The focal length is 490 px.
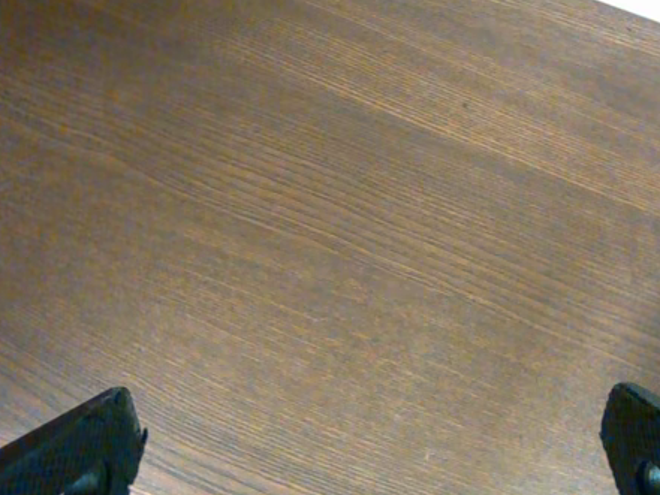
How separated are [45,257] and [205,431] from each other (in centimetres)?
15.5

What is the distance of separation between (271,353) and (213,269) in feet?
0.22

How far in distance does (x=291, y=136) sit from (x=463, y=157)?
0.12 metres

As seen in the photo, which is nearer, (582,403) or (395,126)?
(582,403)

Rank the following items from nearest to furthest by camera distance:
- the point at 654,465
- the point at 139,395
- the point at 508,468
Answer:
the point at 654,465 → the point at 508,468 → the point at 139,395

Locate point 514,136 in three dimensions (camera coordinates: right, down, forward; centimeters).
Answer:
(12.8, -7.7, 32.6)

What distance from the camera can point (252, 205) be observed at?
332mm

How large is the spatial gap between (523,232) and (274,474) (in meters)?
0.22

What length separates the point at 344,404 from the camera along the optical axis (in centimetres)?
30.2

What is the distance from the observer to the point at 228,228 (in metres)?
0.33

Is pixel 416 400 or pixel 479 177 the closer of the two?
pixel 416 400

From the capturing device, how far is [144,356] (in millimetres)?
318

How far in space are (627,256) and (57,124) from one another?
15.73 inches

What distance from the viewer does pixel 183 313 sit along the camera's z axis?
32.1 cm

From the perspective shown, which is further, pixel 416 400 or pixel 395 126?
pixel 395 126

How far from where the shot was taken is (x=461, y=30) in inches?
13.57

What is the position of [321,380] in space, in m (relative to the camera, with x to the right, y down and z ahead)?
(-0.005, 0.083, 0.306)

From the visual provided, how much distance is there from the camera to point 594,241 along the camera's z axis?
308mm

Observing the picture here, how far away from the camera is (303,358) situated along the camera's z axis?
0.31 meters

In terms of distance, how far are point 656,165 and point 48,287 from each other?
0.42 m

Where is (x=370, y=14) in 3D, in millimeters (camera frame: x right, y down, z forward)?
(30, -172, 353)

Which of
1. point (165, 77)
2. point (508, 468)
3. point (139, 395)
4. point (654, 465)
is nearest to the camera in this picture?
point (654, 465)

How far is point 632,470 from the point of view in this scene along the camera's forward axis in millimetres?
82
